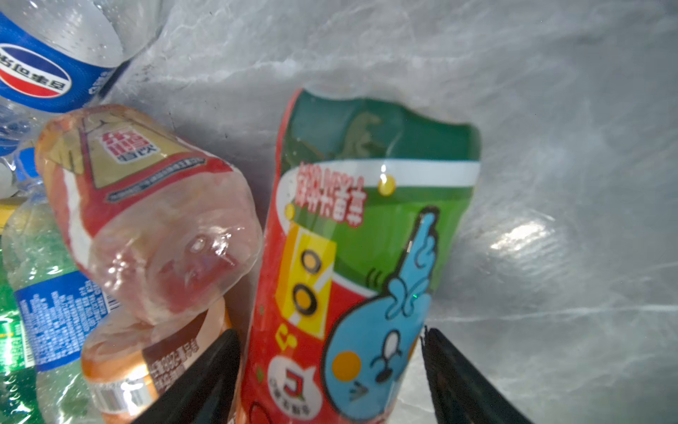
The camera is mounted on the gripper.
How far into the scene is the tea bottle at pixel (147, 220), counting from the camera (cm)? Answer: ~7cm
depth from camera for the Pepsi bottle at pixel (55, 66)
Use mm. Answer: ~120mm
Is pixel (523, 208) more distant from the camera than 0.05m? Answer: yep
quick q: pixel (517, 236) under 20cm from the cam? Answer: yep
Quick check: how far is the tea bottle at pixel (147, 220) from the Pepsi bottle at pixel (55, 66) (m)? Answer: ~0.12m
